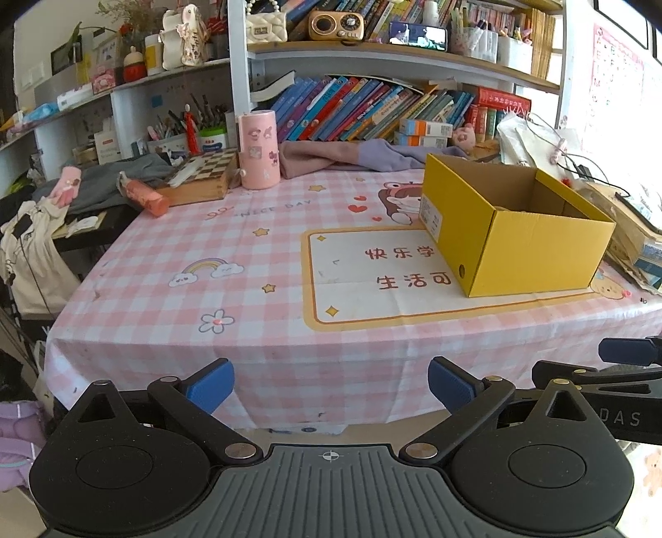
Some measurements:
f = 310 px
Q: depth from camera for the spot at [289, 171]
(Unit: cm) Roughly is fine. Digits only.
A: 64
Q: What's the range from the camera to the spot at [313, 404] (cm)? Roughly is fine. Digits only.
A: 36
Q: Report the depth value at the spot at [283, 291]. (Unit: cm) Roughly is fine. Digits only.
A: 35
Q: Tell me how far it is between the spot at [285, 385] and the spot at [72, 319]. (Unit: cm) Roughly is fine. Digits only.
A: 30
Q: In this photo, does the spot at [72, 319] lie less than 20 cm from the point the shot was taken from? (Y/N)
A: N
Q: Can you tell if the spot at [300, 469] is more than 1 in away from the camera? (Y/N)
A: Y
